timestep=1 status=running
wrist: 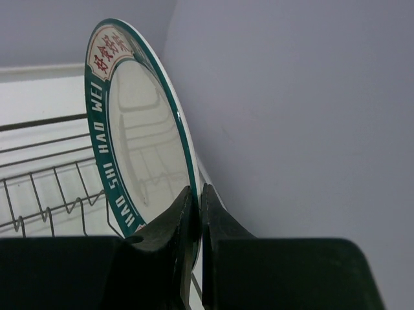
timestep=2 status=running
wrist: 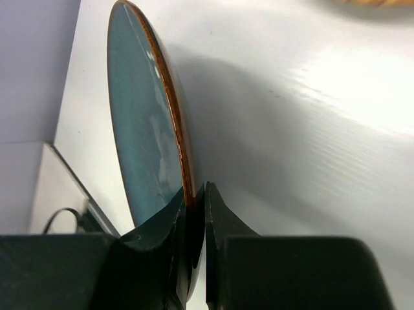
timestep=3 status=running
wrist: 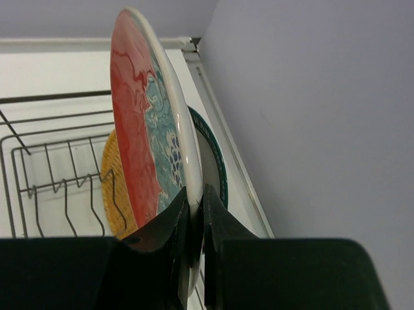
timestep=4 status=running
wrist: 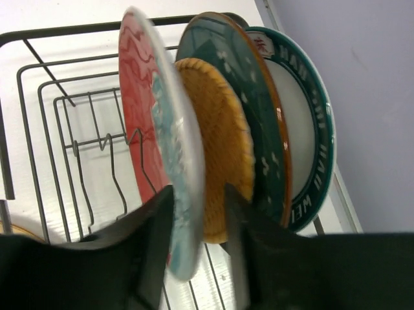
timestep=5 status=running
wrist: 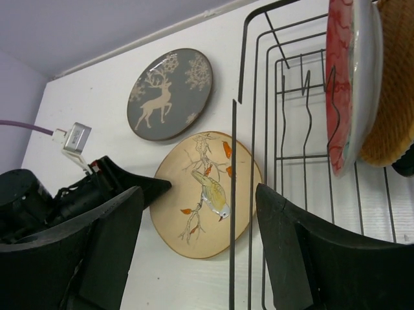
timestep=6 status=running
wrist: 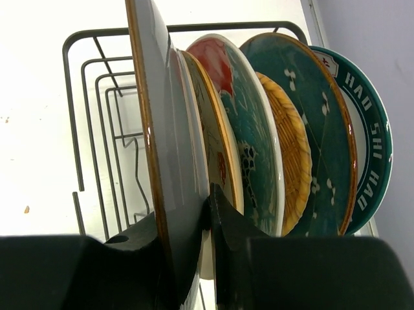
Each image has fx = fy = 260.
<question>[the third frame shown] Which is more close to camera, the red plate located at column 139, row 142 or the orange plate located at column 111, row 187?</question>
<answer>red plate</answer>
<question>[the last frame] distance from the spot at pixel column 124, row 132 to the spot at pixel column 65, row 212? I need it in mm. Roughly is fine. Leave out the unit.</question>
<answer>120</answer>
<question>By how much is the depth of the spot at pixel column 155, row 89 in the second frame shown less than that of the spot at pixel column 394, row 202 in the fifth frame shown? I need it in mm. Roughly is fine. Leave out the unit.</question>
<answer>130</answer>
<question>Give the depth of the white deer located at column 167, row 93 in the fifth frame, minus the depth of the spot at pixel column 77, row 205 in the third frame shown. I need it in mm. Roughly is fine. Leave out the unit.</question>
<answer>168</answer>
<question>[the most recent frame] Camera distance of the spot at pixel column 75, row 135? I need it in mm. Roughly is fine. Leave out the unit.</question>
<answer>224</answer>
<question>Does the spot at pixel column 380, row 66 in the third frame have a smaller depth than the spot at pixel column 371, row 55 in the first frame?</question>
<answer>no</answer>
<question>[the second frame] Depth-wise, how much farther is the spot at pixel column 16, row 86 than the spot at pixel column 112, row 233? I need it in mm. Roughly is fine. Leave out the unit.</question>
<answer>65</answer>
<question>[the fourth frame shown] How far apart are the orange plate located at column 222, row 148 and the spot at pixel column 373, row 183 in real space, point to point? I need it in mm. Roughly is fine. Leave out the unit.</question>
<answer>293</answer>
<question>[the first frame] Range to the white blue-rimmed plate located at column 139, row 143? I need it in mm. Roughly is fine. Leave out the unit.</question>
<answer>236</answer>
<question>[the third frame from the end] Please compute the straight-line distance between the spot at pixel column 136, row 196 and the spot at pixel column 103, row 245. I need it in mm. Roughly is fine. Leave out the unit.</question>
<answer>261</answer>
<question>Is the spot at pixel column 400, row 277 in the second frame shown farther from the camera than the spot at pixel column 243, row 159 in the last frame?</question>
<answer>no</answer>
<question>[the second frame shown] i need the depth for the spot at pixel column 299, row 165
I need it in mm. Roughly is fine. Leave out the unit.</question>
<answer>174</answer>
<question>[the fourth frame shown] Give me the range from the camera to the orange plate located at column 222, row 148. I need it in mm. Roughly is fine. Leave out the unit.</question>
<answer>203</answer>
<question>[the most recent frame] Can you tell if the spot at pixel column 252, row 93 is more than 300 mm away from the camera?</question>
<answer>no</answer>
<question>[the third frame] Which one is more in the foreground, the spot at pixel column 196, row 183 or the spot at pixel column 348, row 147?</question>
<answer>spot at pixel column 196, row 183</answer>
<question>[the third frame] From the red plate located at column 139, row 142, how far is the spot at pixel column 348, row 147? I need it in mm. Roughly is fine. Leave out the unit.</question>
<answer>278</answer>
